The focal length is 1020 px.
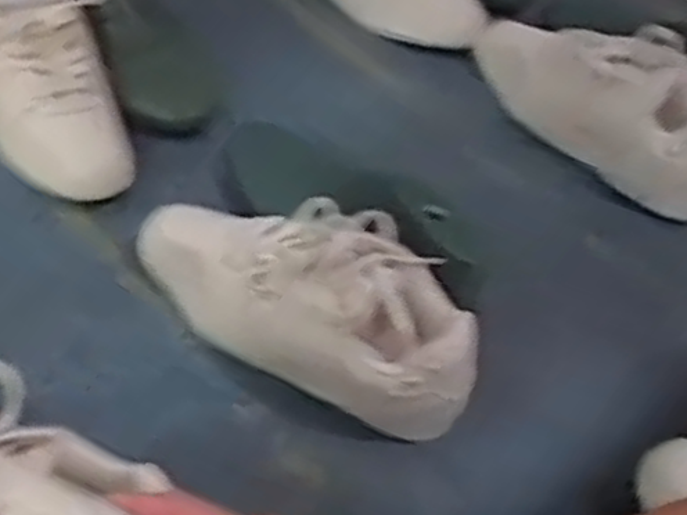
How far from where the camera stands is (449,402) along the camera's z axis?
66.5 centimetres

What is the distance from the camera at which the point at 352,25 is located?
1.069m

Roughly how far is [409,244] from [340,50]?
42.6 cm

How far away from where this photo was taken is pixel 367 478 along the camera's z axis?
2.193ft

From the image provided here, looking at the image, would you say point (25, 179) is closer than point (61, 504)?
No

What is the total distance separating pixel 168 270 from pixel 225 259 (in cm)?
5.0

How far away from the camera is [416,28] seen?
1.051 m

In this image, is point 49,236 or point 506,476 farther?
point 49,236

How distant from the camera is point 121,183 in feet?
2.661

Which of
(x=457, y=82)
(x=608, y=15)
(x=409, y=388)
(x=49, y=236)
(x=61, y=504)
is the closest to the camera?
(x=61, y=504)

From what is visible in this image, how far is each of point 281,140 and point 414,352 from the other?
312mm

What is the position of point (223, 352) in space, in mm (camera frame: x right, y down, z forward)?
(-85, 67, 715)

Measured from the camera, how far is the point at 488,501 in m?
0.672

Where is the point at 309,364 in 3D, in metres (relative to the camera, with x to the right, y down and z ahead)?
(-0.023, 0.072, 0.675)

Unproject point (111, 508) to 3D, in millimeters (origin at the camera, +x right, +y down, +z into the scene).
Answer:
(-99, 108, 428)

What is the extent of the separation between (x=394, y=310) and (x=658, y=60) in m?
0.399

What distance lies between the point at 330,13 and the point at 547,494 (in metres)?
0.586

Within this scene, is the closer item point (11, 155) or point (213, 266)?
point (213, 266)

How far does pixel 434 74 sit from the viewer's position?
103.8 centimetres

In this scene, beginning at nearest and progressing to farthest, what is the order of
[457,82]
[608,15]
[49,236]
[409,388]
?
[409,388]
[49,236]
[457,82]
[608,15]

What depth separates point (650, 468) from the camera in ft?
2.151

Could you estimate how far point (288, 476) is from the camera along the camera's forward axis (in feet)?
2.171

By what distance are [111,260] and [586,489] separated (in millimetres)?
389
